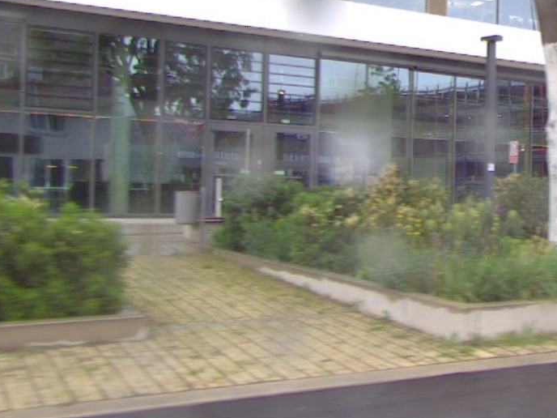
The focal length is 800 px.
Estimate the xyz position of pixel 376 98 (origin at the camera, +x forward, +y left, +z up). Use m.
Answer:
(35.19, -4.27, 4.69)

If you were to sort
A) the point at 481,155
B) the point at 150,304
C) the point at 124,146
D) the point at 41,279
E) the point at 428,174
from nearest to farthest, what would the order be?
the point at 41,279 < the point at 150,304 < the point at 428,174 < the point at 481,155 < the point at 124,146

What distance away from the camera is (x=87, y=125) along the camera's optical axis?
184 ft

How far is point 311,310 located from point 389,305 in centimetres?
81

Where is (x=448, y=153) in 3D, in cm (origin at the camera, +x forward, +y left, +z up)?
(2585, -554, 175)

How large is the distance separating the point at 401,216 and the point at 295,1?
12782mm

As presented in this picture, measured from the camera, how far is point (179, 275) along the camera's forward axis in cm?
1079

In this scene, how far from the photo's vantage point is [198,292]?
375 inches

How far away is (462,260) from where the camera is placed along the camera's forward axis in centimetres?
767

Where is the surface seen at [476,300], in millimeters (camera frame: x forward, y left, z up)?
(7126, -1781, -819)

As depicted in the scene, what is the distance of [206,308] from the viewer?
8454 millimetres

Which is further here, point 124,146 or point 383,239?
point 124,146

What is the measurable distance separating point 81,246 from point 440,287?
10.6ft

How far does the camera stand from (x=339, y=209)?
460 inches

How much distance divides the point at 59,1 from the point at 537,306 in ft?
57.5

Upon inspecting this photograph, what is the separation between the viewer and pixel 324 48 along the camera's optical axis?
24129 mm

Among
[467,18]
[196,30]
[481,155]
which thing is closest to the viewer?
[481,155]

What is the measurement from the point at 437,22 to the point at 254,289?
16820mm

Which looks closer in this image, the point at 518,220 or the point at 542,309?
the point at 542,309

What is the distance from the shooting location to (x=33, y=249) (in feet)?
24.2

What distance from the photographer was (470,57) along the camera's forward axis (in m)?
26.0

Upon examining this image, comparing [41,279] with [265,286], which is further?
[265,286]

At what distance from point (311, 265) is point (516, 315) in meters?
4.13
